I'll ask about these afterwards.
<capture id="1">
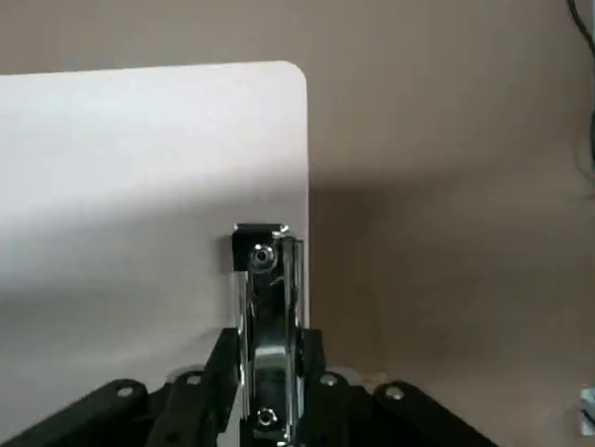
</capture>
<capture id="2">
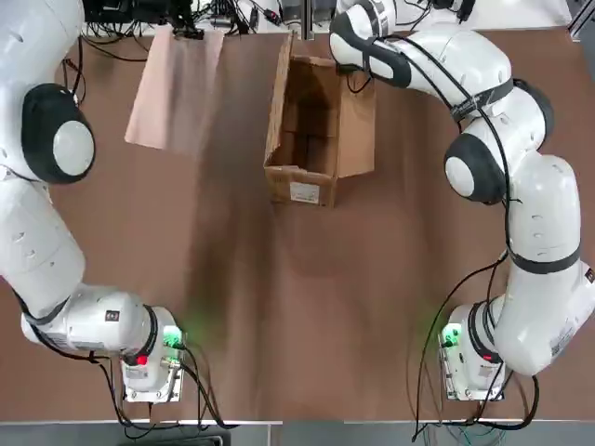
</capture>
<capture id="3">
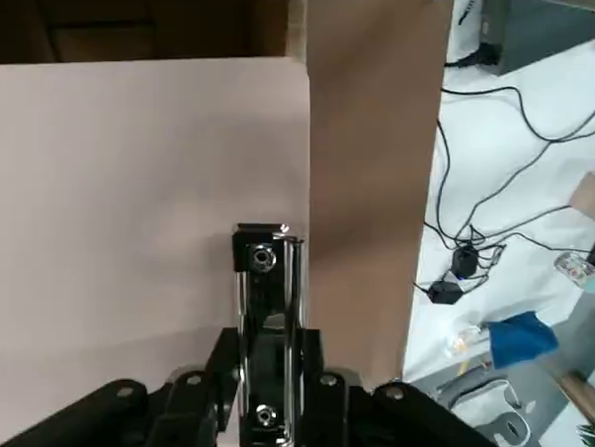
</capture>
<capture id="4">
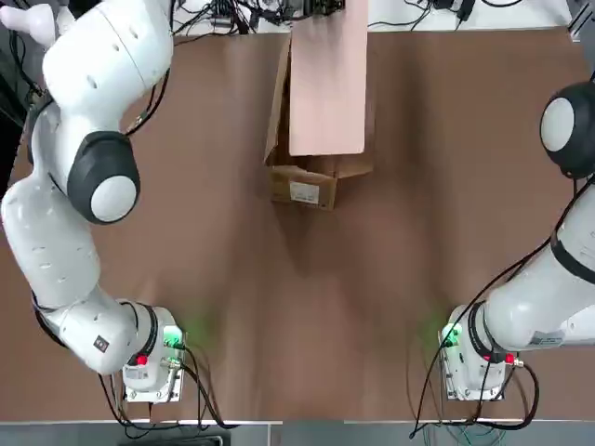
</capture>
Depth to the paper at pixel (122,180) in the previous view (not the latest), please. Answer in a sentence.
Relative to the camera, the paper at pixel (122,180) in the previous view (not the latest) sits at a depth of 14.5 cm.

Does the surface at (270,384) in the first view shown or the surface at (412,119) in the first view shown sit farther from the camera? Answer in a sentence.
Of the two, the surface at (270,384) in the first view shown and the surface at (412,119) in the first view shown, the farther is the surface at (412,119) in the first view shown.

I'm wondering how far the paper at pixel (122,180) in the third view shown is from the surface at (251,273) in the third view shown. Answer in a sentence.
The vector from the surface at (251,273) in the third view shown to the paper at pixel (122,180) in the third view shown has a length of 6.1 cm.

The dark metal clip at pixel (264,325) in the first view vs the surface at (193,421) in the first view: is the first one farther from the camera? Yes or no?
yes

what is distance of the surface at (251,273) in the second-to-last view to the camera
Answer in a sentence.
Looking through the camera, the surface at (251,273) in the second-to-last view is about 13.7 cm away.

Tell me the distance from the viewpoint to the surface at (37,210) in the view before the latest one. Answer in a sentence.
The estimated depth of the surface at (37,210) in the view before the latest one from the camera is 14.6 cm.

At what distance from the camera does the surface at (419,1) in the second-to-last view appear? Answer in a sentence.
Relative to the camera, the surface at (419,1) in the second-to-last view sits at a depth of 53.8 cm.

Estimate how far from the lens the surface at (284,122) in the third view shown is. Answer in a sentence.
Relative to the camera, the surface at (284,122) in the third view shown sits at a depth of 14.3 cm.

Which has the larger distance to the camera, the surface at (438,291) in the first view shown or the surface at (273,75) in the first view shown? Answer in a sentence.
Between the surface at (273,75) in the first view shown and the surface at (438,291) in the first view shown, the one that lies farther from the camera is the surface at (438,291) in the first view shown.

